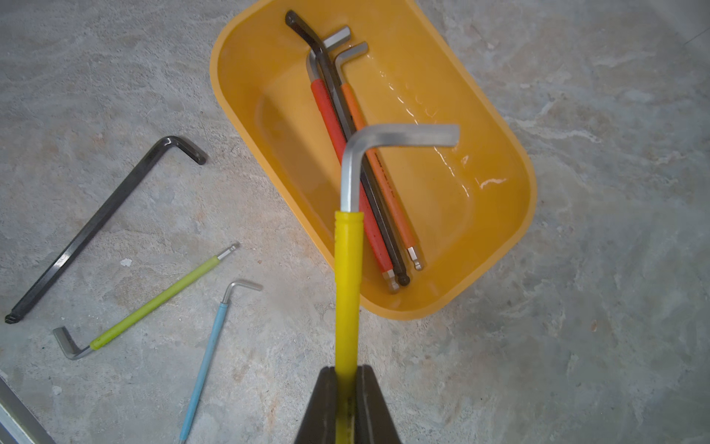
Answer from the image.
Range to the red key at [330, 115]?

9 inches or so.

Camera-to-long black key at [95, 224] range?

Roughly 9 inches.

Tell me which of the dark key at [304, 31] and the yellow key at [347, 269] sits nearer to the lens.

That would be the yellow key.

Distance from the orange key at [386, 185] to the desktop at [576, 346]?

Somewhere around 9 inches.

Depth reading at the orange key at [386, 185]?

Maybe 9 inches.

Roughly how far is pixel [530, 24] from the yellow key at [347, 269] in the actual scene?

Roughly 14 inches.

